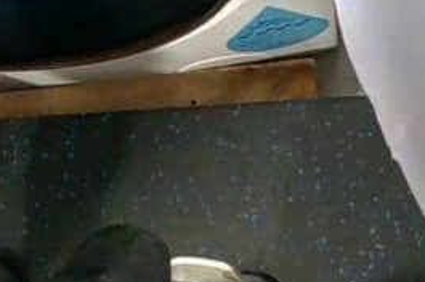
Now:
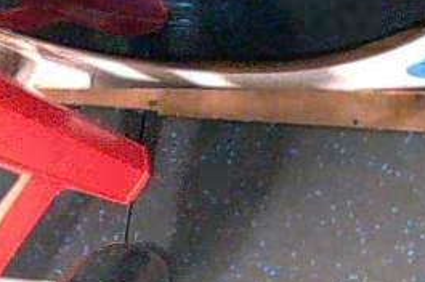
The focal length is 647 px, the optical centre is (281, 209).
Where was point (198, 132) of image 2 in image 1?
[36, 131]
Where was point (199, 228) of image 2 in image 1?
[50, 225]
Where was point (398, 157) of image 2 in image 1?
[230, 130]
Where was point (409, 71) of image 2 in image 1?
[229, 46]
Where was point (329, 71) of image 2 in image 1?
[151, 55]
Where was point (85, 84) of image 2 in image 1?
out of view
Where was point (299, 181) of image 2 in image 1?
[140, 166]
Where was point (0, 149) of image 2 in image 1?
out of view
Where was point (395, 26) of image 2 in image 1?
[200, 3]
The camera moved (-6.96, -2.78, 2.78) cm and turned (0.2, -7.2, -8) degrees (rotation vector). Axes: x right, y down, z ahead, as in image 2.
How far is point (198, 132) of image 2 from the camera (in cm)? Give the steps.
Same point in image 1: (36, 131)
Lens distortion: small
Without the rotation = (36, 131) rotated by (-0.2, 7.2, 8) degrees = (137, 110)
Parallax in x = 137 − 198 = -61 px
Pixels from centre = 137 − 281 = -144 px
Depth = (focal length × move right − pixels from centre × move ahead) ÷ parallax = (647 × (-6.96) − (-144) × 2.78) ÷ (-61) = (-4503.12 − (-400.32)) ÷ (-61) = -4102.8 ÷ (-61) = 67.3 cm
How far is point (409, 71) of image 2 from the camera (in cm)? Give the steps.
Same point in image 1: (229, 46)
Lens distortion: small
Without the rotation = (229, 46) rotated by (-0.2, 7.2, 8) degrees = (333, 48)
Parallax in x = 333 − 409 = -76 px
Pixels from centre = 333 − 281 = 52 px
Depth = (focal length × move right − pixels from centre × move ahead) ÷ parallax = (647 × (-6.96) − 52 × 2.78) ÷ (-76) = (-4503.12 − 144.56) ÷ (-76) = -4647.68 ÷ (-76) = 61.2 cm
